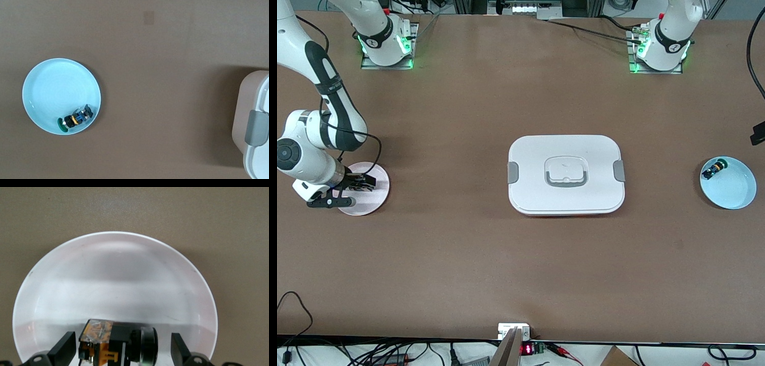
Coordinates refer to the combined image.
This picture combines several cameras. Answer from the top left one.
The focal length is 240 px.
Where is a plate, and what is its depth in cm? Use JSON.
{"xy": [54, 89], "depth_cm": 57.0}
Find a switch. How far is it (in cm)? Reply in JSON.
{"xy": [76, 119], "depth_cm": 55.8}
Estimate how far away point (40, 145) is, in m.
0.603
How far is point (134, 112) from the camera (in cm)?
58.2
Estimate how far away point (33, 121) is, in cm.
59.1
